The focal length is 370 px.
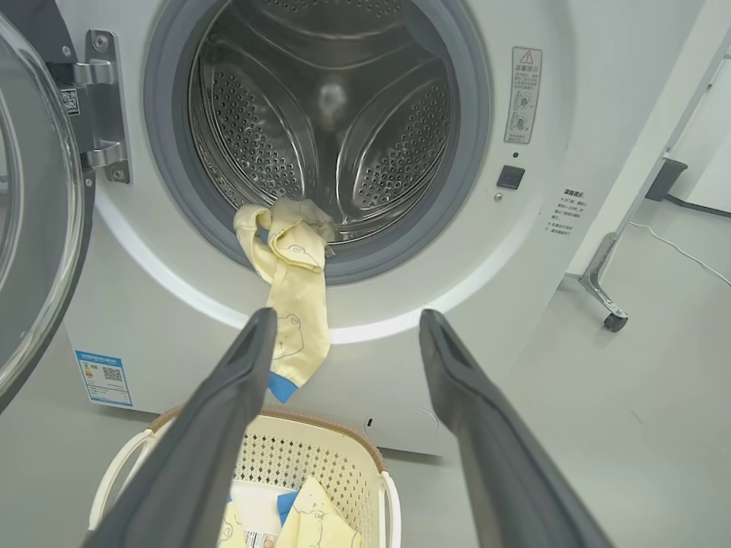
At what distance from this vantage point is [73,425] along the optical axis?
21.88 inches

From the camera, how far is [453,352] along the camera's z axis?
0.289ft

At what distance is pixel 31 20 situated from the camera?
23.7 cm

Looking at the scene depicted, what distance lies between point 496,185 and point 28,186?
1.323 ft

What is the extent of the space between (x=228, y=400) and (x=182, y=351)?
1.569 feet

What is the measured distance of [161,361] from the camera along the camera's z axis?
508 mm

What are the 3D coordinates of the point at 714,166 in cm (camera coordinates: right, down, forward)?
(235.9, -72.8, 252.9)

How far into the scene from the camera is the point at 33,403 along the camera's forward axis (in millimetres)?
558

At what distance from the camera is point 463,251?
1.433 feet

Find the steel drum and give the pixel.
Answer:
[323,115]

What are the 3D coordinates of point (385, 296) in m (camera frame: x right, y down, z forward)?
(0.026, 0.028, 0.474)

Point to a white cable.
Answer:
(718, 277)

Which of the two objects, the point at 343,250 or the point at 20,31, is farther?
the point at 343,250

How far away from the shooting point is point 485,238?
42.6cm

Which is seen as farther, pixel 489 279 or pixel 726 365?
pixel 726 365

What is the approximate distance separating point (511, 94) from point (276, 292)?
0.32m

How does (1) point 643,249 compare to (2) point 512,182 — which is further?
(1) point 643,249

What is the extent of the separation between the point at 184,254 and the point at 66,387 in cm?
39.3

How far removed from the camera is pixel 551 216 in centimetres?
39.5
